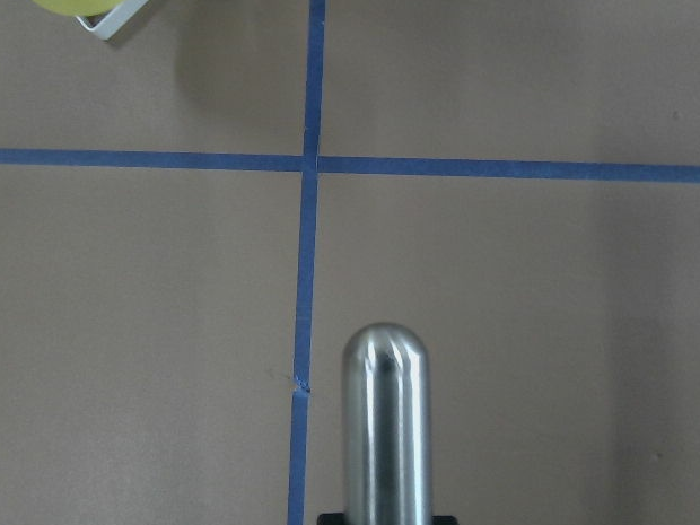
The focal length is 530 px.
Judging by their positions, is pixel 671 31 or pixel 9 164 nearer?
pixel 671 31

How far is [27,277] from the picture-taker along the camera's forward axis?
344mm

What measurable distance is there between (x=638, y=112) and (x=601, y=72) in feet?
0.100

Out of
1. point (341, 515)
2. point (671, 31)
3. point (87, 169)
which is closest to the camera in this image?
point (341, 515)

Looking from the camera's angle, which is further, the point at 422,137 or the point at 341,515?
the point at 422,137

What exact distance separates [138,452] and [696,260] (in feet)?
1.164

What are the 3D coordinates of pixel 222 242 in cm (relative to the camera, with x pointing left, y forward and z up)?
(7.9, 32.7, 1.3)

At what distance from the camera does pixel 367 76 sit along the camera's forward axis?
313 millimetres

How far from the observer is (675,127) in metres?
0.292

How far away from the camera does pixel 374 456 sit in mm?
143

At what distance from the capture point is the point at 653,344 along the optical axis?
0.971ft

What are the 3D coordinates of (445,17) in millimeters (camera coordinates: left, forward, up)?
(-56, 307, 143)

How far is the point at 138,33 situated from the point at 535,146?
0.254m

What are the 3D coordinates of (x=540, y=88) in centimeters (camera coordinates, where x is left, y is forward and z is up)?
(-10.9, 30.1, 10.0)

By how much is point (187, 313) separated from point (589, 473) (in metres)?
0.258

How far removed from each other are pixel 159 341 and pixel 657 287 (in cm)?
29.9

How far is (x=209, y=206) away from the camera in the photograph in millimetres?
328

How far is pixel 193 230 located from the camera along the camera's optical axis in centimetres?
32.9

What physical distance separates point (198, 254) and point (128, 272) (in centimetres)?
4.8

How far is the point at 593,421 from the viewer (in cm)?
30.1

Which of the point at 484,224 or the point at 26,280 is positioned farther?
the point at 26,280

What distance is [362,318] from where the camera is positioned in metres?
0.317

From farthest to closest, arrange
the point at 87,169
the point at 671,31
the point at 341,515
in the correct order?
the point at 87,169
the point at 671,31
the point at 341,515
